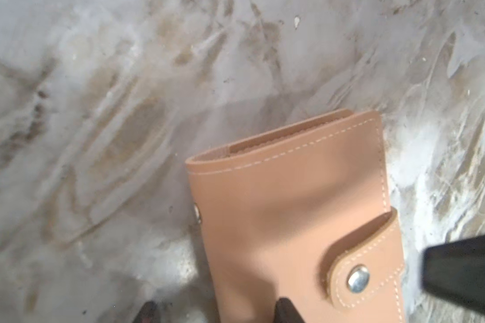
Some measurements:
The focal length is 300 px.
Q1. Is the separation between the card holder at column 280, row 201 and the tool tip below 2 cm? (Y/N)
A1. N

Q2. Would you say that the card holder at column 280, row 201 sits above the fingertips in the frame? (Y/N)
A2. Y

